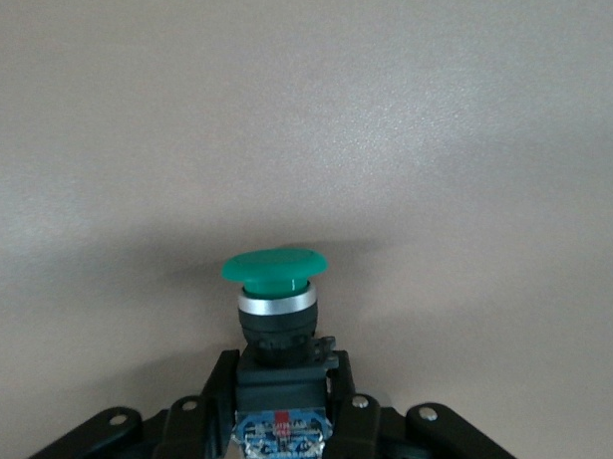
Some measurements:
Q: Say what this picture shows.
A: A black gripper holds a push button with a green mushroom-shaped cap in front of a plain greyish-beige surface.
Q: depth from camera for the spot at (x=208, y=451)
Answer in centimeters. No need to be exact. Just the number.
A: 11
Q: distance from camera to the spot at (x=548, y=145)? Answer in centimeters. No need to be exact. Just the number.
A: 16
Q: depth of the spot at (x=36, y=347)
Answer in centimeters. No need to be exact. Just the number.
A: 17
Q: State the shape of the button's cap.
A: Round, like a mushroom top
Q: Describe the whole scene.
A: A push button with a green domed cap, a silver ring and a black body sits between the black fingers of a gripper at the bottom of the view. Its lower part has a clear section with blue and a bit of red visible. Behind it is a plain, slightly shiny greyish-beige surface with soft shadows.
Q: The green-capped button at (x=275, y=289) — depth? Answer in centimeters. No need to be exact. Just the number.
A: 14
